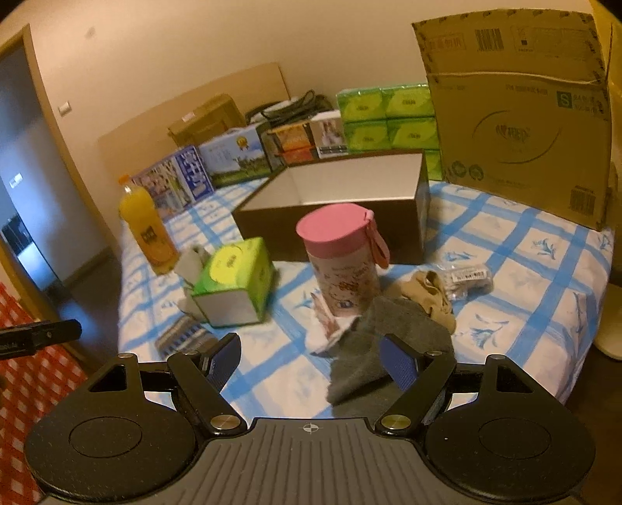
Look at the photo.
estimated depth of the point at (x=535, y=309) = 30.0cm
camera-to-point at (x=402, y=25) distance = 87.6cm
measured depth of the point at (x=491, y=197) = 51.7cm
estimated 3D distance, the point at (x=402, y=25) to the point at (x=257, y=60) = 116.2cm
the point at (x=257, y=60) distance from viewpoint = 164.3cm
